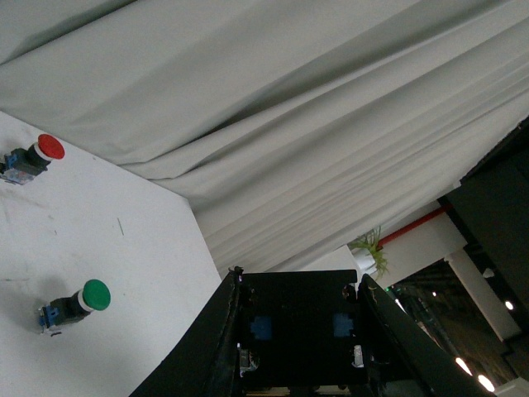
Looking through the camera, the small red-capped button located at (50, 146) is about 17 in away.
In camera coordinates, the green button located at (96, 294) has a depth of 15 in.
